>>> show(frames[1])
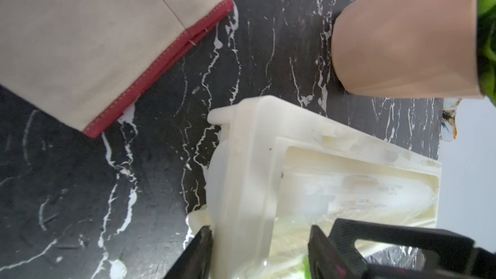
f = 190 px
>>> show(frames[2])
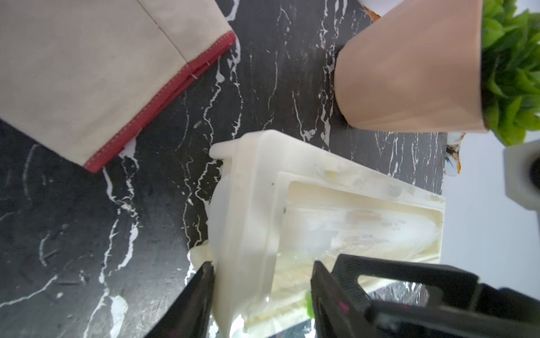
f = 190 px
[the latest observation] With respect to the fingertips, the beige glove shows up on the left side of the frame.
